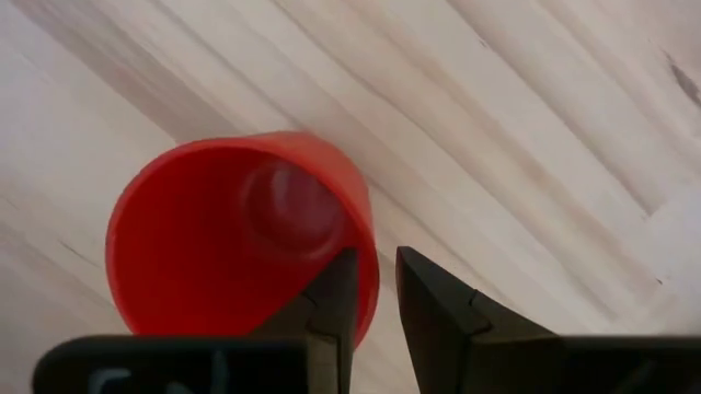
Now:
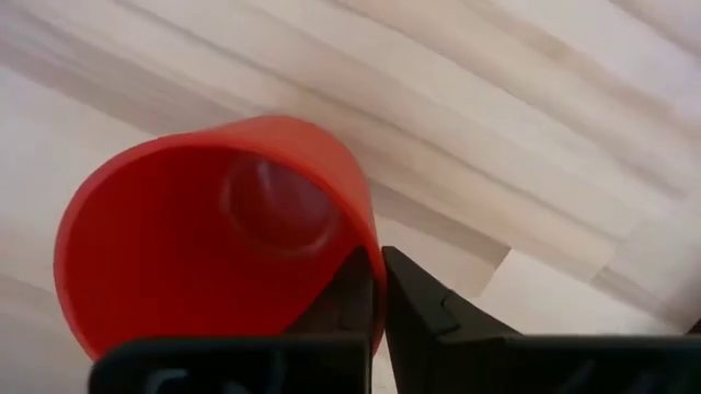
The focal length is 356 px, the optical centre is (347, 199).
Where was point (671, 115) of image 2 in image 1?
[619, 250]
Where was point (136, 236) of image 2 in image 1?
[163, 247]
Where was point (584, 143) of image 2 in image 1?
[545, 254]
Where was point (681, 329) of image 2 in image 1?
out of view
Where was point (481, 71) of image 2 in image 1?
[475, 174]
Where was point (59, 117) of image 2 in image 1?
[114, 113]
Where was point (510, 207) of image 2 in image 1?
hidden
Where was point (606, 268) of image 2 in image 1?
hidden
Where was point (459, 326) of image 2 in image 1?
on the gripper
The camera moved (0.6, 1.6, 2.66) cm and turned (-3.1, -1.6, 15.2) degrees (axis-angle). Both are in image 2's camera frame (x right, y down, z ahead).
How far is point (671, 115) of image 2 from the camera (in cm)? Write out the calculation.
Match in image 1: (619, 250)
Lens distortion: small
With the camera's turn undone = (619, 250) rotated by (3.1, 1.6, -15.2) degrees = (636, 156)
Parallax in y = 156 − 115 = 41 px
Pixels from centre = 156 − 199 = -43 px
Depth = (focal length × move down − pixels from centre × move ahead) ÷ parallax = (356 × 1.6 − (-43) × 2.66) ÷ 41 = (569.6 − (-114.38)) ÷ 41 = 683.98 ÷ 41 = 16.7 cm
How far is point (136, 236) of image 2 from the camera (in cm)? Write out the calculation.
Match in image 1: (163, 247)
Lens distortion: small
With the camera's turn undone = (163, 247) rotated by (3.1, 1.6, -15.2) degrees = (193, 271)
Parallax in x = 193 − 136 = 57 px
Pixels from centre = 193 − 347 = -154 px
Depth = (focal length × move right − pixels from centre × move ahead) ÷ parallax = (356 × 0.6 − (-154) × 2.66) ÷ 57 = (213.6 − (-409.64)) ÷ 57 = 623.24 ÷ 57 = 10.9 cm
